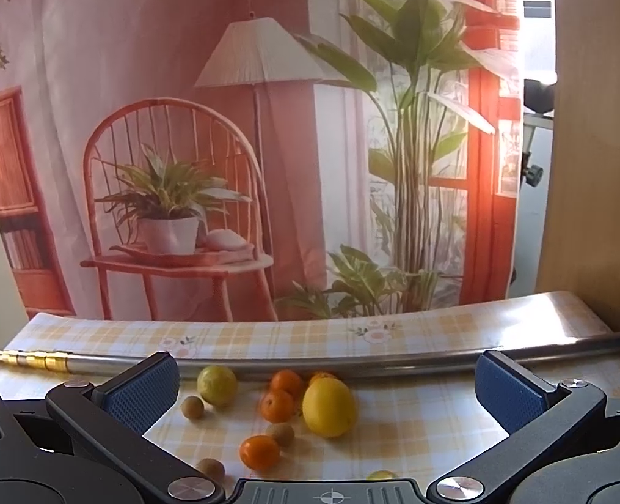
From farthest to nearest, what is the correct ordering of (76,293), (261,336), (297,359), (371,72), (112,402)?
(76,293)
(371,72)
(261,336)
(297,359)
(112,402)

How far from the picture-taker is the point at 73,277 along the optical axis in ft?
3.344

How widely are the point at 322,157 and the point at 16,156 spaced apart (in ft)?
2.367

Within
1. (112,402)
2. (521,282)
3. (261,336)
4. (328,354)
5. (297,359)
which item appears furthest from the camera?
(521,282)

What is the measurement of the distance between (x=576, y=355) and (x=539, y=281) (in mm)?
266

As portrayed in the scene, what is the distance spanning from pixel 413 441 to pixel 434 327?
0.216 metres

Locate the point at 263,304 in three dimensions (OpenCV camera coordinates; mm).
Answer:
(-102, 115, 993)

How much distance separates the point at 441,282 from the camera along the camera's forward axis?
2.965 ft

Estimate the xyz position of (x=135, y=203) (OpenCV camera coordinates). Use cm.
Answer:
(-37.3, -10.3, 92.6)

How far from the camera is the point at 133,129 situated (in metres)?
0.855

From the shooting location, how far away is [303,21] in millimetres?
737

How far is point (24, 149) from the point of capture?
0.893 meters

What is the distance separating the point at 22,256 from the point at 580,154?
4.048 feet

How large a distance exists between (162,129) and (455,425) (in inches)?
28.97

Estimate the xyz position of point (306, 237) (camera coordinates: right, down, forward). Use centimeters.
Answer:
(-0.8, -3.0, 92.6)

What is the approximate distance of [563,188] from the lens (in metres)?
0.640

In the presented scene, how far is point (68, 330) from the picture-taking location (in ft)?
2.210

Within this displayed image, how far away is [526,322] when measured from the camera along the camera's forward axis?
59.6cm

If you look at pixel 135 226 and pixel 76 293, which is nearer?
pixel 135 226

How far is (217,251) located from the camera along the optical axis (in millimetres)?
953

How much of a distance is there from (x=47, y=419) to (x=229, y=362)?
46.8 cm

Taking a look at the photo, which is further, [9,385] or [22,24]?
[22,24]
